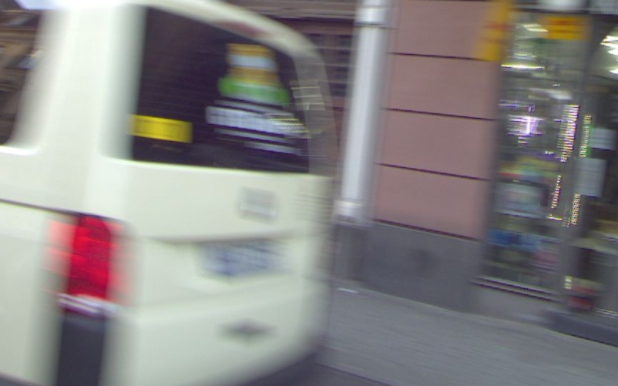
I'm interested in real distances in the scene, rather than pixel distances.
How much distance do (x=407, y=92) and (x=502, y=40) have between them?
3.15 ft

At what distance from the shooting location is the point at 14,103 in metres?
2.82

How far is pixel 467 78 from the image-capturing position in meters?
6.49

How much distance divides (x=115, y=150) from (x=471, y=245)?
14.8 feet

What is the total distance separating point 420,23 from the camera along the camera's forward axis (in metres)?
6.67

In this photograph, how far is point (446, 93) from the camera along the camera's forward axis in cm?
657

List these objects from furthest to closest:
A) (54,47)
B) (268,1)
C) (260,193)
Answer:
(268,1)
(260,193)
(54,47)

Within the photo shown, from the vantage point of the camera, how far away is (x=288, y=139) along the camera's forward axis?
3473 mm

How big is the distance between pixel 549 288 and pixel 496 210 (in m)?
0.76

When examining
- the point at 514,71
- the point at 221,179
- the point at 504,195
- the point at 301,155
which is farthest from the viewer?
the point at 504,195

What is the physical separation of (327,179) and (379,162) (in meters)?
3.38

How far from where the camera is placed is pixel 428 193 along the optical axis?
6673mm

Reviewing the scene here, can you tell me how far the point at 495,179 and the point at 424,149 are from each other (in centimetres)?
65

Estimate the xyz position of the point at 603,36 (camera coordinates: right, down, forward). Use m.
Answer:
(2.33, -1.20, 6.06)

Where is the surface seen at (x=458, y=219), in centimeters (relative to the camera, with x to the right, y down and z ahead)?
(127, 21, 656)

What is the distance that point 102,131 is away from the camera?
2.48 metres

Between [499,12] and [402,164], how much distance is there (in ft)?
5.11

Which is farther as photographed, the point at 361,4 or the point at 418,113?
the point at 361,4

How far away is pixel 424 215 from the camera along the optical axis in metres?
6.68

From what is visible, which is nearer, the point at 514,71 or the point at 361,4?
the point at 514,71

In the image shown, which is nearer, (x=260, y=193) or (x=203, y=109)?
(x=203, y=109)

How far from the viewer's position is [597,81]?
19.9ft

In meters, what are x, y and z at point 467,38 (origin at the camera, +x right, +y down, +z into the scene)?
(1.35, -1.28, 6.49)
